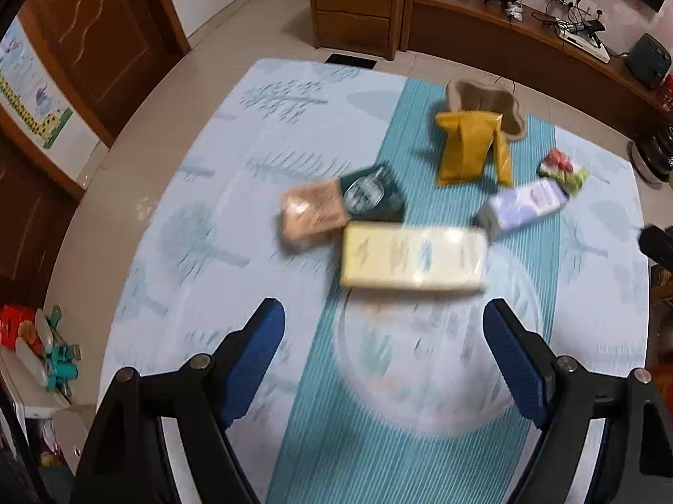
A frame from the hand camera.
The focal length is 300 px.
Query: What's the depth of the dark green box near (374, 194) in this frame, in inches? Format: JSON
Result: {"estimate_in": 10.3}
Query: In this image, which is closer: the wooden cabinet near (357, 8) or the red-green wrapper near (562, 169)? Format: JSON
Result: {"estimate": "red-green wrapper"}
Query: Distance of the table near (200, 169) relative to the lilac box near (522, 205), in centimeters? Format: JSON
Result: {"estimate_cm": 36.4}
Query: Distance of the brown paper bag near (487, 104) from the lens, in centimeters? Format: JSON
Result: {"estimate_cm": 33.8}
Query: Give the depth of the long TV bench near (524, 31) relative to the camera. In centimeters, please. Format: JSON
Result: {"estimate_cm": 106.8}
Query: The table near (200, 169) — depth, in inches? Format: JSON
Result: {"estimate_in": 12.1}
